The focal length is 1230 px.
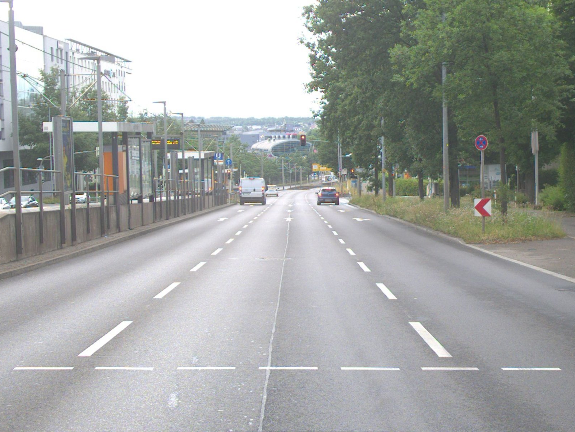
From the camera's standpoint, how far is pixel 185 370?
10.6 m

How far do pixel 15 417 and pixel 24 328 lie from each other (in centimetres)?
537

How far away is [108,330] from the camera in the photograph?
533 inches

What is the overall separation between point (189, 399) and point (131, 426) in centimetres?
107

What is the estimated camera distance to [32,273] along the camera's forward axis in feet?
73.2

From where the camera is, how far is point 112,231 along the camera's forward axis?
116 ft

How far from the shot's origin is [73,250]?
28.4m

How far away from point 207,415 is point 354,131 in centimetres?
7116

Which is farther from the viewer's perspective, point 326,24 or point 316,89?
point 316,89

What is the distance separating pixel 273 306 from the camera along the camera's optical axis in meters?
16.2

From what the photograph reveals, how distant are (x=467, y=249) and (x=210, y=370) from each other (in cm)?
2101

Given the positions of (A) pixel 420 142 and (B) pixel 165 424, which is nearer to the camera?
(B) pixel 165 424

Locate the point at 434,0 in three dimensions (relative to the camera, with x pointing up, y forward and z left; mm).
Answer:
(7772, 44759, -5346)

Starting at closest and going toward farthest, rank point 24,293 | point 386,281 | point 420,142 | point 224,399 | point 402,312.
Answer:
point 224,399, point 402,312, point 24,293, point 386,281, point 420,142

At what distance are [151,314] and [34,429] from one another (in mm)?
7368

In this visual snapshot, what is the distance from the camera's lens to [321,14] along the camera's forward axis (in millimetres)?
46809

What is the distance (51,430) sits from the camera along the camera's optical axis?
26.3ft

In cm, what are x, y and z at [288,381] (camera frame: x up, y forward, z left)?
(-134, 1007, -1)

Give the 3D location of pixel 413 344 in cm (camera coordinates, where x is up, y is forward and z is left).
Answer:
(-129, 1240, -127)

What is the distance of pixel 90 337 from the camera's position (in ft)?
42.5

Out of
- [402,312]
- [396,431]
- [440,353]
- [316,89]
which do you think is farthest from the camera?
[316,89]

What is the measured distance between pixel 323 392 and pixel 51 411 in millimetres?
2062

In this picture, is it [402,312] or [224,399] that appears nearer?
[224,399]
